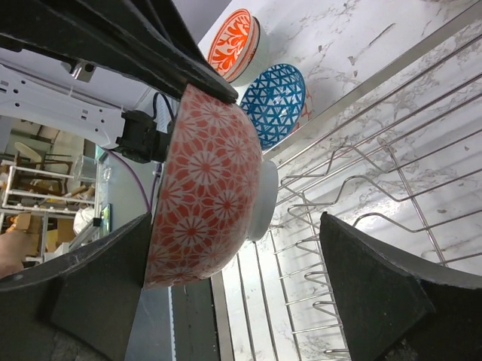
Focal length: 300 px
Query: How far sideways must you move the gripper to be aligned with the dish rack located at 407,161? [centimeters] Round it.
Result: 17 cm right
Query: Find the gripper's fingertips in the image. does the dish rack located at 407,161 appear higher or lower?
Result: higher
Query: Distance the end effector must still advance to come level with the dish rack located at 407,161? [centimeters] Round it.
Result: 12 cm
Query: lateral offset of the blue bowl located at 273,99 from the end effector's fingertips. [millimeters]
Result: 53 mm right
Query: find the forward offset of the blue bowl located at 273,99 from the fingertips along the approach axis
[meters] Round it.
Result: 0.29 m
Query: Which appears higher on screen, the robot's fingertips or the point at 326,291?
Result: the robot's fingertips
